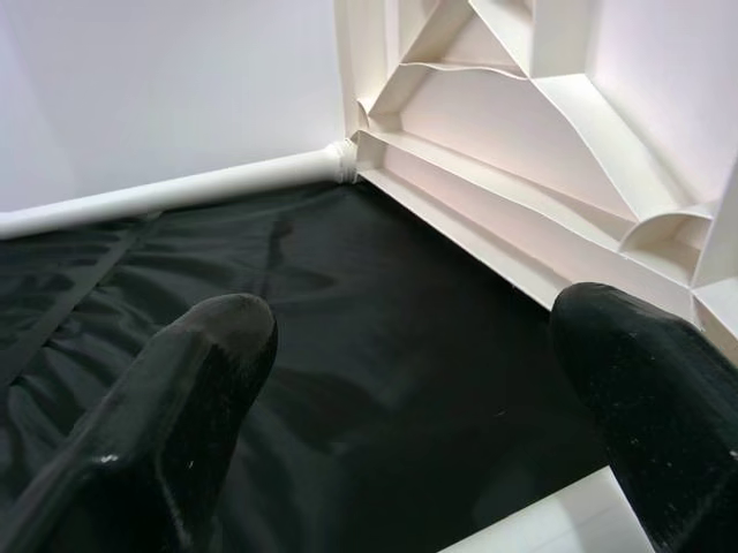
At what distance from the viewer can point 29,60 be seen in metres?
0.519

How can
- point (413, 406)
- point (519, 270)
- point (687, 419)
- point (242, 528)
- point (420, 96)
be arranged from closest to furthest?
point (687, 419)
point (242, 528)
point (413, 406)
point (519, 270)
point (420, 96)

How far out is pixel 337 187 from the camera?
0.535 metres

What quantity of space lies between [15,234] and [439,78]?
45.9 centimetres

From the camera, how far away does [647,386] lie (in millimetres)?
68

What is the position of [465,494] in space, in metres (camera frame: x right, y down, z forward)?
(0.037, 0.090, 0.190)

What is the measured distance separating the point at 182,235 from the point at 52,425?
9.76 inches

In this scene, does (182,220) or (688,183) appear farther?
(182,220)

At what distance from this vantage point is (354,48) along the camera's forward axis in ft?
1.741

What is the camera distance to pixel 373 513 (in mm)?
187

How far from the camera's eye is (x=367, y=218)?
0.455 metres

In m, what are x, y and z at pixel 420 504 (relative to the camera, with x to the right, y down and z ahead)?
(0.019, 0.093, 0.189)

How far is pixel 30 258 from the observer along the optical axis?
44.6cm

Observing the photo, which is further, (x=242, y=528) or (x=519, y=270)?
(x=519, y=270)

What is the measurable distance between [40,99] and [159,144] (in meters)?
0.136

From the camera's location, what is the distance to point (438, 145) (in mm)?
391

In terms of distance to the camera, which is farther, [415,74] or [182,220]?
[182,220]

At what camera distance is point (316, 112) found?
56.3cm

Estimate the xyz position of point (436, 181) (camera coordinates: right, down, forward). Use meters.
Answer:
(0.052, -0.078, 0.386)

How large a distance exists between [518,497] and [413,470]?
4.4 cm

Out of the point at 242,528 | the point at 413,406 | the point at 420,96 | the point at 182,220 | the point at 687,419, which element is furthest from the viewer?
the point at 182,220

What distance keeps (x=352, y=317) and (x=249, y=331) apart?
0.734 feet

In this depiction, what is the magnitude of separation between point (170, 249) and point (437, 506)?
351 mm
